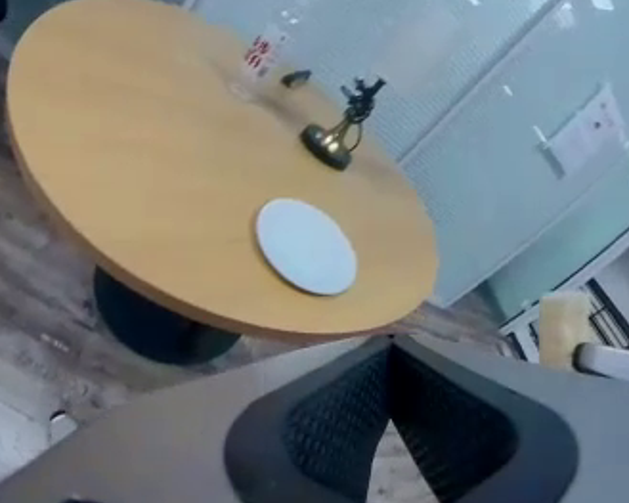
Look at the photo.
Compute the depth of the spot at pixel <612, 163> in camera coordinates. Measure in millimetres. I'd say 1062 millimetres.
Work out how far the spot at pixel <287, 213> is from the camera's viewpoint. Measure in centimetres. Looks like 41.9 centimetres.
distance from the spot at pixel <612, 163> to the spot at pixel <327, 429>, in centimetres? It's about 203.9 centimetres.
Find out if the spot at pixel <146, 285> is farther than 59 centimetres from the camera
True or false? False
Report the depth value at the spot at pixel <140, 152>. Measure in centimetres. 33.0 centimetres from the camera.
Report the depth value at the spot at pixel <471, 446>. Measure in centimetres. 6.6 centimetres.
